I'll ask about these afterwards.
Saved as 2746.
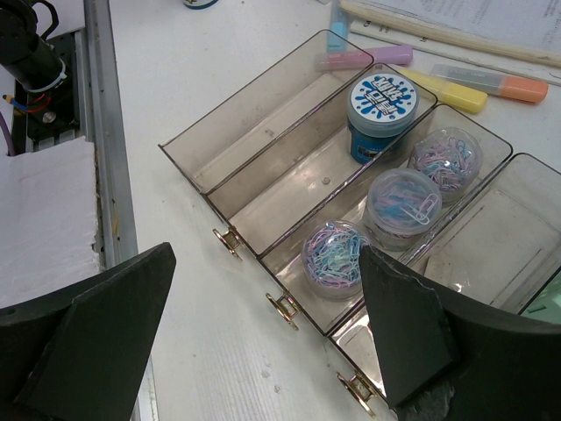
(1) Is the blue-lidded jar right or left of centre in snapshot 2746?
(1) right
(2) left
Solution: 1
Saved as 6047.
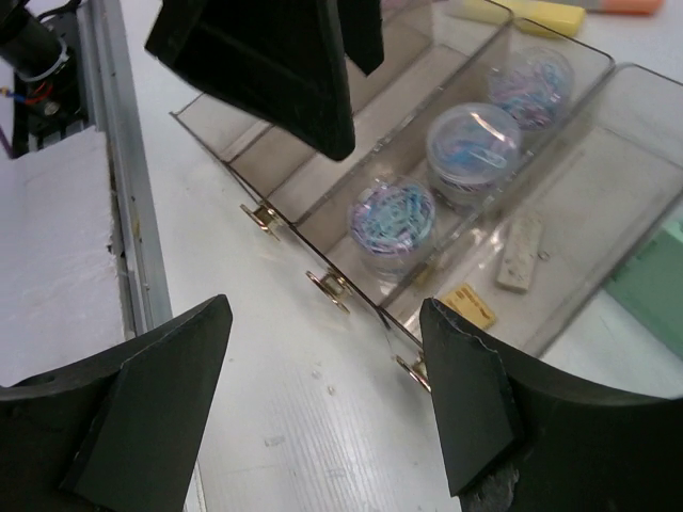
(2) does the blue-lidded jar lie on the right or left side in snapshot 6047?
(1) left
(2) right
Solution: 2
